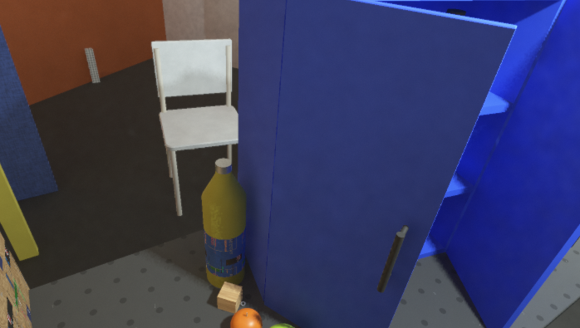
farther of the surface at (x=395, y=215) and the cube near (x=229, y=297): The cube near (x=229, y=297)
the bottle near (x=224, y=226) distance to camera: 71 centimeters
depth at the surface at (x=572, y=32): 63 centimeters
